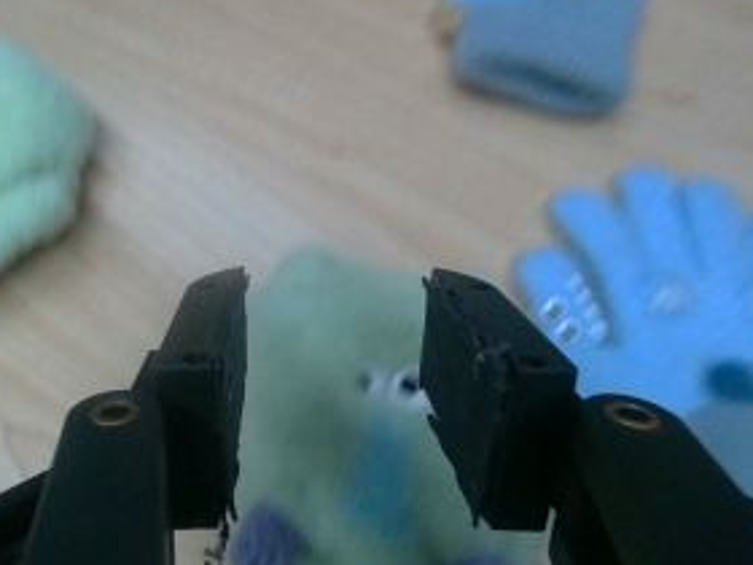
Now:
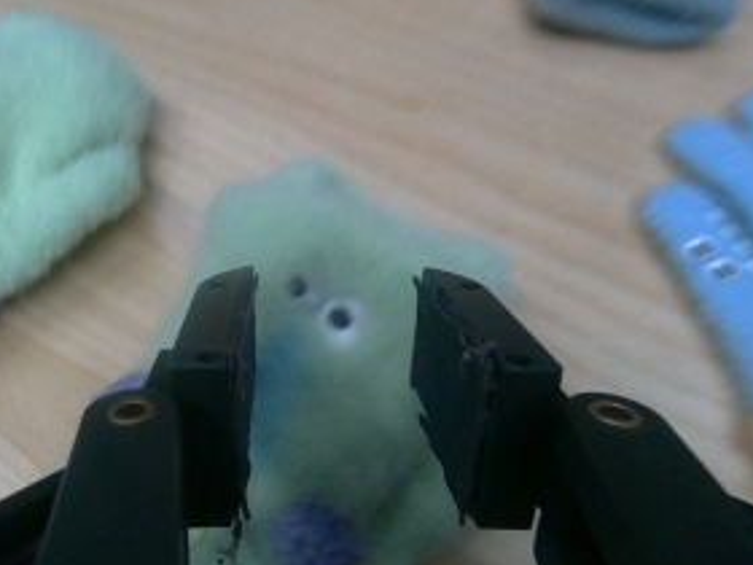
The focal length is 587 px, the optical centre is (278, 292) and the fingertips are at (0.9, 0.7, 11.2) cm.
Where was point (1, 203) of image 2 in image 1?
out of view
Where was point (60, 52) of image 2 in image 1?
[12, 83]
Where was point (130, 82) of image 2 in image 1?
[75, 112]
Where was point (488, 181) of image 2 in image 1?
[389, 229]
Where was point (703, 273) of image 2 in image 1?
[554, 333]
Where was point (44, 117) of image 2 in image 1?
out of view
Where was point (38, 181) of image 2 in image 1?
out of view
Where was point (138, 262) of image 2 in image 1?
[73, 279]
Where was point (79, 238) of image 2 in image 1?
[14, 255]
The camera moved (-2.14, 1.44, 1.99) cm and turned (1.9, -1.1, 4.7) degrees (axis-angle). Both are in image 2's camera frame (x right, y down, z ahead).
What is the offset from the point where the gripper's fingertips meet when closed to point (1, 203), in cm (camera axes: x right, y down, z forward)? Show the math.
Match in image 1: out of view, so can't triangulate
Estimated depth ≈ 14.3 cm
Right of the camera = (x − centre x) × depth / focal length = (1 − 278) × 14.3 / 587 = -6.7 cm
Down from the camera = (y − centre y) × depth / focal length = (203 − 292) × 14.3 / 587 = -2.2 cm
Offset = (right, down, depth) − fingertips = (-6.7, -2.2, 14.3) − (0.9, 0.7, 11.2) = (-7.6, -2.9, 3.1) cm
Between the fingers? no
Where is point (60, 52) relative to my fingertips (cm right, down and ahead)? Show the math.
Match in image 1: (12, 83)
Lens distortion: small
Without the rotation = (12, 83) rotated by (-1.9, 1.1, -4.7) degrees = (13, 128)
Parallax in y = 128 − 52 = 76 px
Pixels from centre = 128 − 292 = -164 px
Depth = (focal length × move down − pixels from centre × move ahead) / parallax = (587 × 1.44 − (-164) × 1.99) / 76 = (845.28 − (-326.36)) / 76 = 1171.64 / 76 = 15.4 cm
Right of the camera = (x − centre x) × depth / focal length = (60 − 278) × 15.4 / 587 = -5.7 cm
Down from the camera = (y − centre y) × depth / focal length = (52 − 292) × 15.4 / 587 = -6.3 cm
Offset = (right, down, depth) − fingertips = (-5.7, -6.3, 15.4) − (0.9, 0.7, 11.2) = (-6.6, -7.0, 4.2) cm
Between the fingers? no
